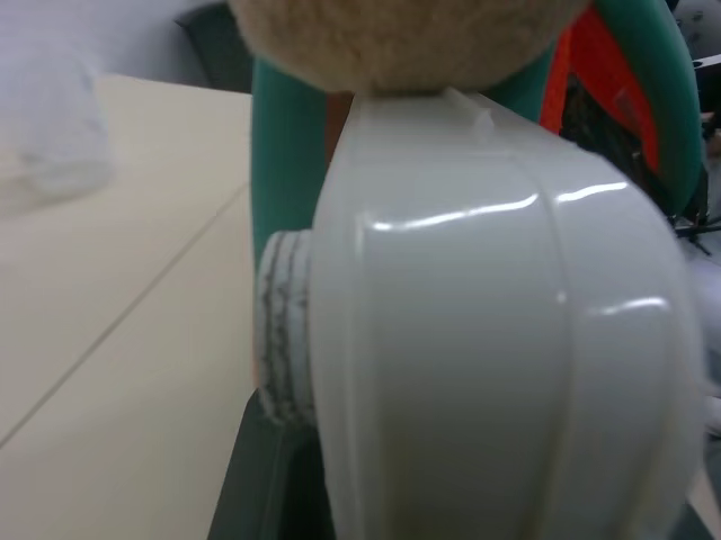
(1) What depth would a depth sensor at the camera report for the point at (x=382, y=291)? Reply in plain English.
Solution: The camera sees the point at (x=382, y=291) at a depth of 5.4 cm.
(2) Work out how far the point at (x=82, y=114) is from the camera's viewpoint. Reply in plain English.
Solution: The point at (x=82, y=114) sits 41.8 cm from the camera.
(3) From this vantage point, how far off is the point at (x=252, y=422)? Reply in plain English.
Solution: The camera sees the point at (x=252, y=422) at a depth of 6.7 cm.
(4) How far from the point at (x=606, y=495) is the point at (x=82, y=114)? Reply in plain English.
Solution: The distance of the point at (x=82, y=114) from the point at (x=606, y=495) is about 50.1 cm.
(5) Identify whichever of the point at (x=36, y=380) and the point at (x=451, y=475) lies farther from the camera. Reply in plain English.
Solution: Between the point at (x=36, y=380) and the point at (x=451, y=475), the one lying at greater depth is the point at (x=36, y=380).
